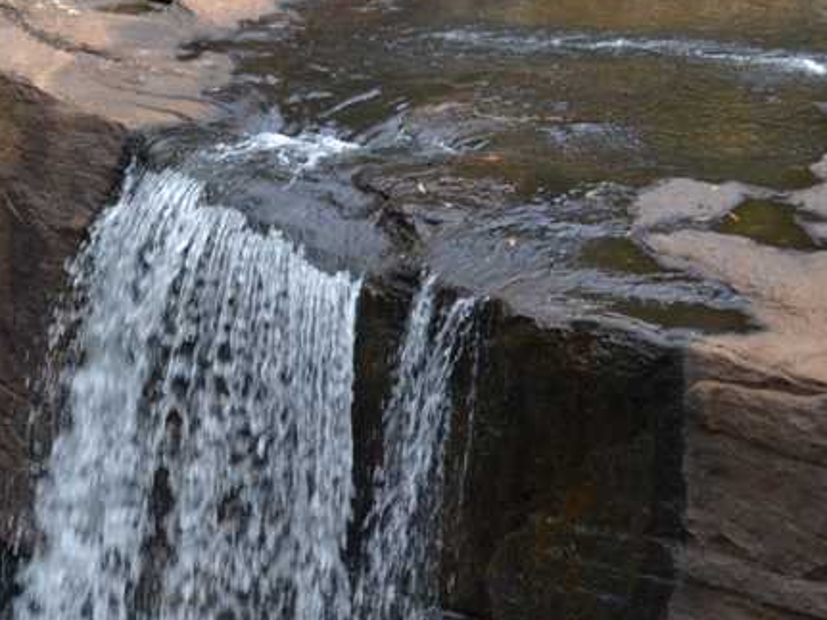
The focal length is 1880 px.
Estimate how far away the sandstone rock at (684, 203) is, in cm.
589.5
